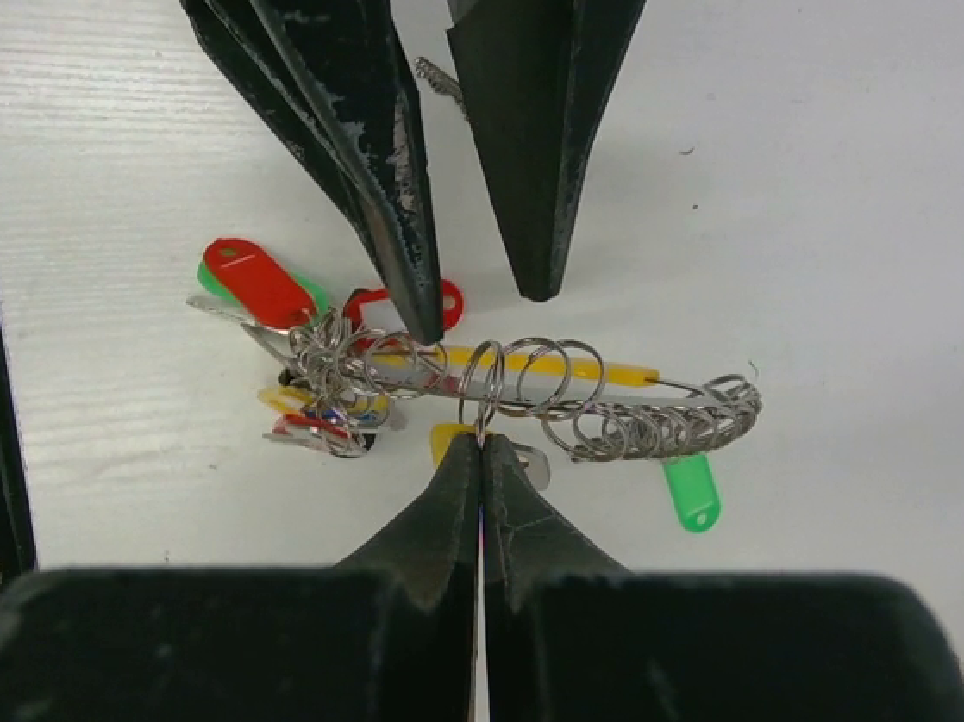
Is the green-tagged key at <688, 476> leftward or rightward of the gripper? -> right
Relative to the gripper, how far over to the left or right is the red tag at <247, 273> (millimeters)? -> left 83
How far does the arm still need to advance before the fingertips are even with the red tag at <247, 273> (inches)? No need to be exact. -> 4
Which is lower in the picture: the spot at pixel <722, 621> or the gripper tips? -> the spot at pixel <722, 621>
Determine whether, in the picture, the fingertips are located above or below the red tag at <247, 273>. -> below
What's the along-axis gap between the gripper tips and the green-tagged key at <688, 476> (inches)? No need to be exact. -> 3
